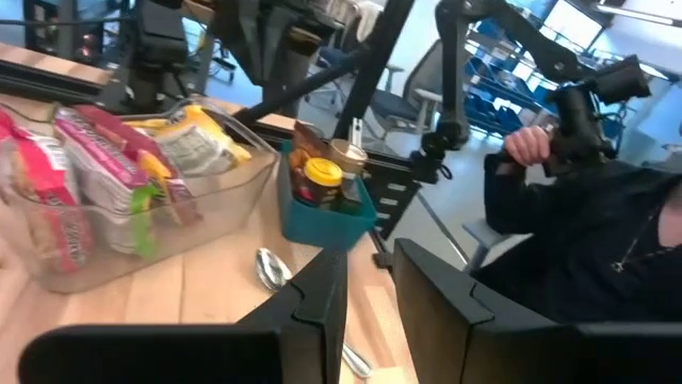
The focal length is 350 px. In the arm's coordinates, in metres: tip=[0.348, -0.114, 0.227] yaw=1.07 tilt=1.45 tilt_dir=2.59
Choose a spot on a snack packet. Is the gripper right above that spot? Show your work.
Snack packet: at (117, 188)
Where the gripper would land: below the picture
Gap right in the picture ≈ -0.168 m
Gap up in the picture ≈ 0.173 m
Picture right, in the arm's axes = (cos(yaw), sin(yaw)) = (cos(1.07), sin(1.07)) = (0.480, 0.877)
Picture up, in the arm's axes = (-sin(yaw), cos(yaw)) = (-0.877, 0.480)
Move = gap right · picture right + gap up · picture up = -0.168 · (0.480, 0.877) + 0.173 · (-0.877, 0.480) = (-0.232, -0.064) m
New position = tip + move = (0.348, -0.114) + (-0.232, -0.064) = (0.116, -0.178) m
Distance to move = √((-0.232)² + (-0.064)²) = 0.241 m
Lined up (within 0.02 m)? 0.241 ≥ 0.02, so no
